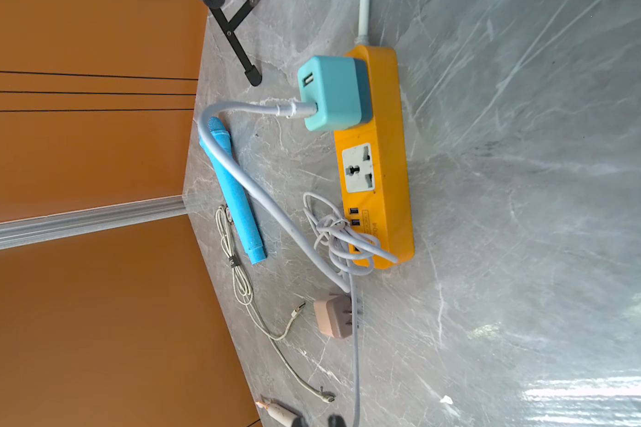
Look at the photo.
Prompt: Which one is more in the foreground, the pink wall adapter or the strip?
Response: The strip is closer to the camera.

Prompt: Teleop here, how wide is the pink wall adapter so I can set the jaws, in centimeters?
Response: roughly 4.4 centimetres

Prompt: How far is it from the strip located at (374, 155) over to the pink wall adapter located at (333, 317), in centimeters?
Response: Somewhere around 17.4 centimetres.

